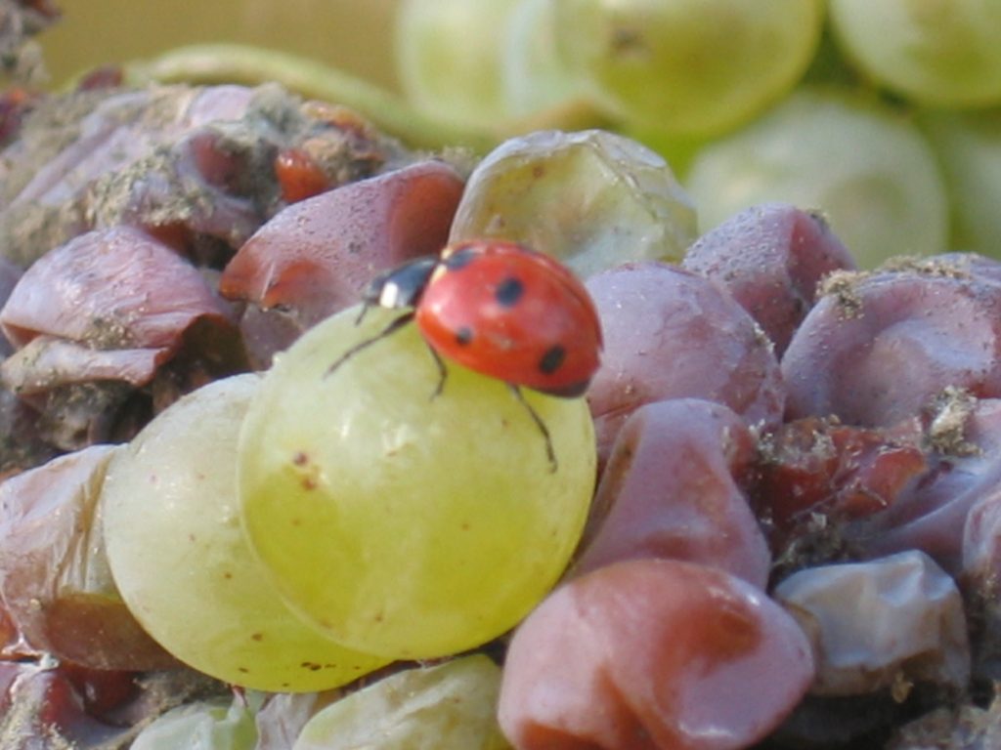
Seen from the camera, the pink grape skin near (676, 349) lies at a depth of 8 cm.
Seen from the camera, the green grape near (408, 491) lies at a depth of 7 cm.
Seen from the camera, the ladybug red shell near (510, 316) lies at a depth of 8 cm.
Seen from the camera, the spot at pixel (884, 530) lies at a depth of 8 cm.
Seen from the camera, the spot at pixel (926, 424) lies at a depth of 8 cm.
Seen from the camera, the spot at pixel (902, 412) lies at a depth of 9 cm.
